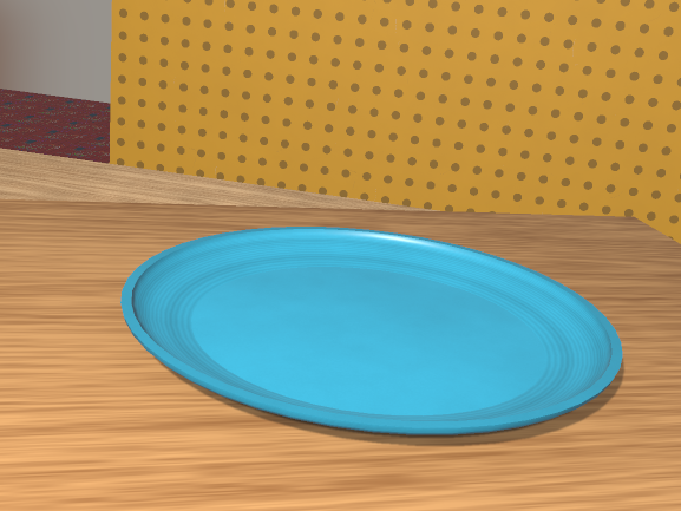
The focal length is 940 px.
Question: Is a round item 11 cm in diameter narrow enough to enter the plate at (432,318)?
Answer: yes

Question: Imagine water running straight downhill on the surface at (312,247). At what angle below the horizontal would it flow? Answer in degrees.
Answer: 22

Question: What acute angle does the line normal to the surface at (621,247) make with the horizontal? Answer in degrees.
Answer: 90

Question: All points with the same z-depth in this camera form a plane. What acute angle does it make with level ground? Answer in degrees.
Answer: 71

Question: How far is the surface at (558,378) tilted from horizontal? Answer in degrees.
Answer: 15

